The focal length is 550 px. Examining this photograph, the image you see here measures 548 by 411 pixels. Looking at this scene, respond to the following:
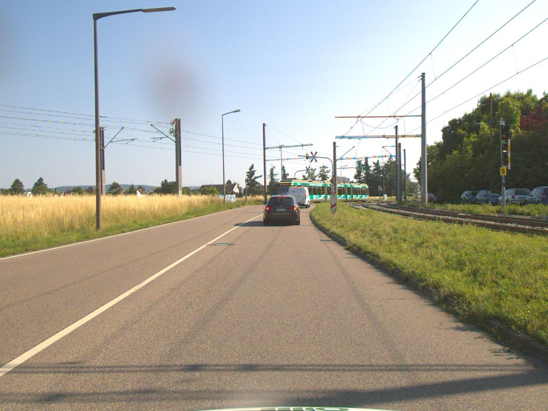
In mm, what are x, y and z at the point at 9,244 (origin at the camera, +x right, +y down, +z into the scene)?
(-7483, 1039, 15651)

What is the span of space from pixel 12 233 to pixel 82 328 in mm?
14004

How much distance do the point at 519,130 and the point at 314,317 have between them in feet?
168

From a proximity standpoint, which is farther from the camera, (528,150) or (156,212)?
(528,150)

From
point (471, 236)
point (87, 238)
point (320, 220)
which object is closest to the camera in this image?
point (471, 236)

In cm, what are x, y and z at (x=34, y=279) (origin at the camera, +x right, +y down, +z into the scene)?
(-429, 126, 991)

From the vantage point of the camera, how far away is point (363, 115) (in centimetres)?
4814

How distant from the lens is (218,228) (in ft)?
79.3

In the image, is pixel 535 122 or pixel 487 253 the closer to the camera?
pixel 487 253

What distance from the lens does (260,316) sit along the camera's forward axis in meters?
6.98

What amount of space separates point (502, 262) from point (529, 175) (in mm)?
43650

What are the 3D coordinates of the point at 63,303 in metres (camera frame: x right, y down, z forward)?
(-2.93, 1.31, 7.73)

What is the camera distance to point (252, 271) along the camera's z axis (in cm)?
1100

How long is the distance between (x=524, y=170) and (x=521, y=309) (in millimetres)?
45642

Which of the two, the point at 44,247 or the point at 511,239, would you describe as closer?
the point at 511,239

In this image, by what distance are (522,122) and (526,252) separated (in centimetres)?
5175

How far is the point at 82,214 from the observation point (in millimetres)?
26438

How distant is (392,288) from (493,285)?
1.99 meters

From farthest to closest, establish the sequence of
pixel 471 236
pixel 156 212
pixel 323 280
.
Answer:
pixel 156 212 → pixel 471 236 → pixel 323 280

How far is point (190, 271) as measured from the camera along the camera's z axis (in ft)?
36.1

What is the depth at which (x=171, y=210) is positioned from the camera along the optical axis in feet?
121

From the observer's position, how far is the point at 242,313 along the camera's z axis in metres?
7.14

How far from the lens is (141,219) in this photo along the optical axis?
95.4 ft
